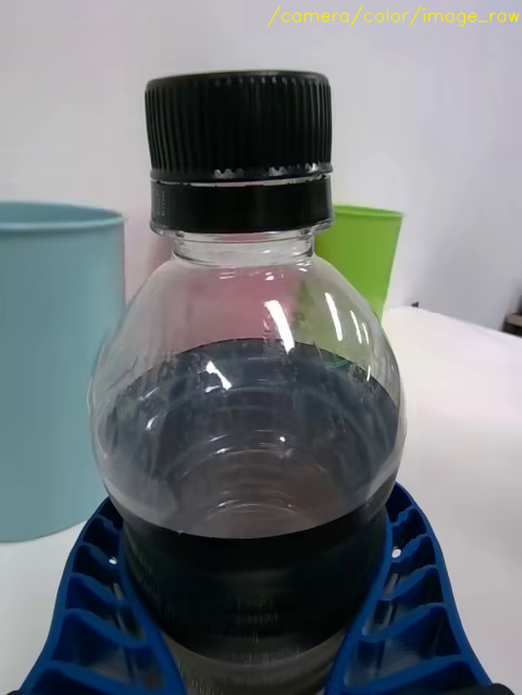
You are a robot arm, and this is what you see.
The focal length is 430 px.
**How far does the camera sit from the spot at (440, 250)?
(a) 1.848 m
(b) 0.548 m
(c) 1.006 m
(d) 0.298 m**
c

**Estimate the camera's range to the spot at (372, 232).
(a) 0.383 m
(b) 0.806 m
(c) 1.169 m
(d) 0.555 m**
d

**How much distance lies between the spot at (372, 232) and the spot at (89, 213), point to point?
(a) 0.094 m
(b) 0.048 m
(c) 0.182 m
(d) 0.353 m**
d

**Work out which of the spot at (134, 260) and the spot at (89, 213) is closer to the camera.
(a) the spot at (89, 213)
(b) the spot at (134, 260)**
a

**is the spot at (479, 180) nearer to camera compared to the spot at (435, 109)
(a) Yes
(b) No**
b

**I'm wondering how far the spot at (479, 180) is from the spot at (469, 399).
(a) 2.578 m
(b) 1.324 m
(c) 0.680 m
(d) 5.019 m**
c

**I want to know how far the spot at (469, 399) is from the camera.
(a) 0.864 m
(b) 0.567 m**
b

